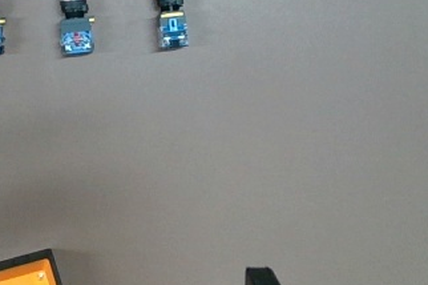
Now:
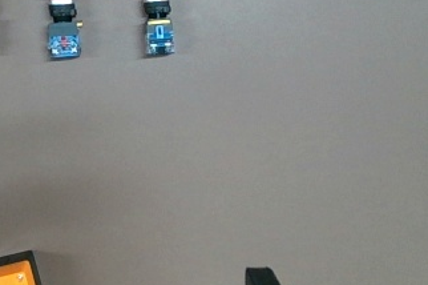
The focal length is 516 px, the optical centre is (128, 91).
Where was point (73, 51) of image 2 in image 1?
[86, 47]
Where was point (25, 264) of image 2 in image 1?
[45, 262]
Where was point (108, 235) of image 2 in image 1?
[127, 230]
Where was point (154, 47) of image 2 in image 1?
[168, 40]
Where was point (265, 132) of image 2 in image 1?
[282, 123]
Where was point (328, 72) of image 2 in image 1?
[345, 60]
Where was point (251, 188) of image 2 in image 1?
[270, 179]
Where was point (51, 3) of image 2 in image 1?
out of view
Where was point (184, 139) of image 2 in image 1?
[200, 132]
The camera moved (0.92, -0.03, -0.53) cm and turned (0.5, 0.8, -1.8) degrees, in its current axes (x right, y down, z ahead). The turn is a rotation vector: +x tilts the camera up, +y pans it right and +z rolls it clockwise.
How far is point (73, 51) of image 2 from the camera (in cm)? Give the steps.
Same point in image 1: (86, 47)
Lens distortion: small
Without the rotation = (86, 47) rotated by (-0.5, -0.8, 1.8) degrees = (80, 50)
Parallax in x = 80 - 73 = 7 px, too small to triangulate
Depth ≈ 57.2 cm
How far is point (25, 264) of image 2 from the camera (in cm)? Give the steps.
Same point in image 1: (45, 262)
Lens distortion: small
Without the rotation = (45, 262) rotated by (-0.5, -0.8, 1.8) degrees = (32, 265)
Parallax in x = 32 - 25 = 7 px, too small to triangulate
Depth ≈ 59.1 cm
